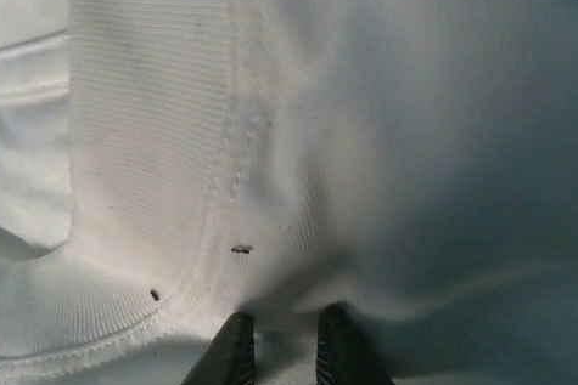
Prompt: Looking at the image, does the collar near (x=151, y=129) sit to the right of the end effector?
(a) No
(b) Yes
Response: a

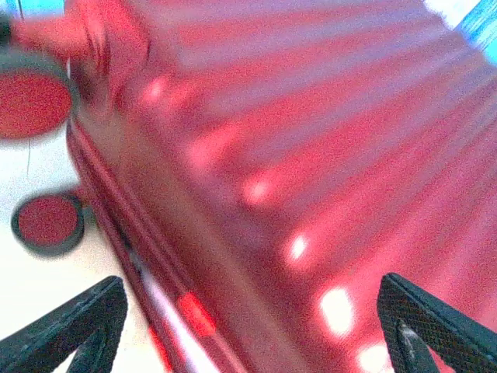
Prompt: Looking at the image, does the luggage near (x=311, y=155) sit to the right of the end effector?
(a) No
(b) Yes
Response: b

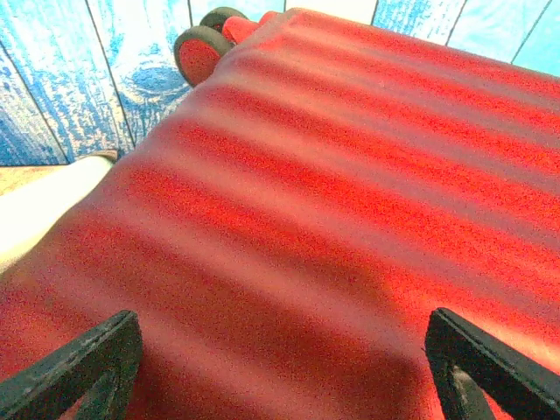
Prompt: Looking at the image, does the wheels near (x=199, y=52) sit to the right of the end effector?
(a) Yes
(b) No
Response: b

